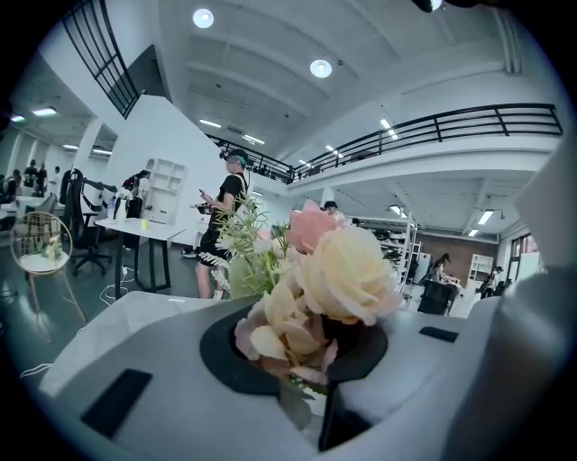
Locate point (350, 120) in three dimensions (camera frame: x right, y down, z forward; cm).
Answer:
(213.8, -372.7, 378.8)

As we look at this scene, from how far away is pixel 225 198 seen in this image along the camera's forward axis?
1023 millimetres

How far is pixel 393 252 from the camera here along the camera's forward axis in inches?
81.74

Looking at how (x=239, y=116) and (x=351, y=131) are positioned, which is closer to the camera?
(x=351, y=131)

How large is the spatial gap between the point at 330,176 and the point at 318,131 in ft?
8.518

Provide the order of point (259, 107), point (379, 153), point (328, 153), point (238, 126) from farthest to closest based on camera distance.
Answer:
point (238, 126) > point (259, 107) > point (328, 153) > point (379, 153)

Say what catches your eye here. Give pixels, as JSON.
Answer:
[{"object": "blooms", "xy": [347, 275]}]

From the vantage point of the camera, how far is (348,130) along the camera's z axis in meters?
4.294

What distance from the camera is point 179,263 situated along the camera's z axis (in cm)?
207.5

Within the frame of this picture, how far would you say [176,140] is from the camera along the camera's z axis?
7.720 feet

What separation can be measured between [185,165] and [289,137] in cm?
586.2

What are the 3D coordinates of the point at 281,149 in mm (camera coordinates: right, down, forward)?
(-420, -4559, 7418)

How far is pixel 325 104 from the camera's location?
14.008 feet

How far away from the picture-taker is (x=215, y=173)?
119.11 inches

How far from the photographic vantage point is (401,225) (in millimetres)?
2353

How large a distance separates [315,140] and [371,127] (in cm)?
229.2

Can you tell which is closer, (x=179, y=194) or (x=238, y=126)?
(x=179, y=194)

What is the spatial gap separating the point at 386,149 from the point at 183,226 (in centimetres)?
507.6
